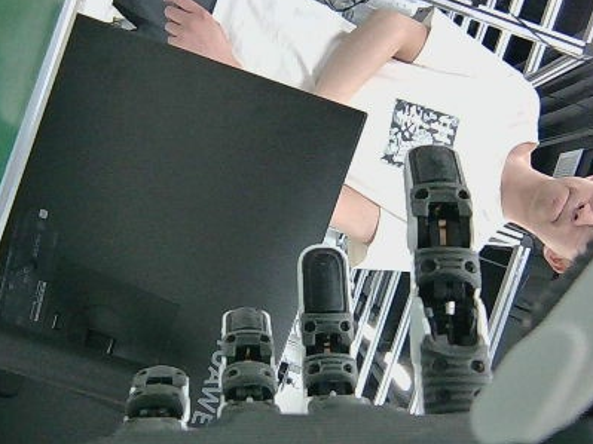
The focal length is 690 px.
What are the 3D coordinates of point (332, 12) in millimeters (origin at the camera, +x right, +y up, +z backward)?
(63, 374, -1241)

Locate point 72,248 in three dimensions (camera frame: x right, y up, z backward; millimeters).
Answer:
(-200, -24, -609)

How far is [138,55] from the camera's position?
57.9 cm

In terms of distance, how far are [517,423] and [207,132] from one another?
52.1 centimetres

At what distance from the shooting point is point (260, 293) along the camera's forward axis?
584 mm

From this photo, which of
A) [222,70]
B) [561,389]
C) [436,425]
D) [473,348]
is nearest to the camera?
[561,389]

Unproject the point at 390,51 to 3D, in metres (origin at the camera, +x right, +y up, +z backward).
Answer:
(0.157, 0.288, -1.172)

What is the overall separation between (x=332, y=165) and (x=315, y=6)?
2.483 feet

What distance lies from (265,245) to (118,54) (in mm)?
204

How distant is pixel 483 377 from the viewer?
6.57 inches

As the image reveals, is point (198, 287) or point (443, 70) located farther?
point (443, 70)

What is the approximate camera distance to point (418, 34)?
119.2 centimetres

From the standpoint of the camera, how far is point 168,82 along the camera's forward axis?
577mm

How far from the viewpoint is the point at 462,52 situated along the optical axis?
3.994 feet

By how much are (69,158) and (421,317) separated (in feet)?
1.588

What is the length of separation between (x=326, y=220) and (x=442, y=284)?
1.282 feet

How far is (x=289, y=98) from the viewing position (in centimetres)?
56.4

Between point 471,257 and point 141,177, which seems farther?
point 141,177

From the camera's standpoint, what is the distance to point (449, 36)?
1.211 metres

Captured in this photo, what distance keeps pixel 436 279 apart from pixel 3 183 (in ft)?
0.464

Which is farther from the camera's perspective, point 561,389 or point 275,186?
point 275,186

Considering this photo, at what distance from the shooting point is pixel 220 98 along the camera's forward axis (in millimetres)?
572

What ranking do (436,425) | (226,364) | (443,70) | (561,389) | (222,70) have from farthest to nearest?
(443,70), (222,70), (226,364), (436,425), (561,389)
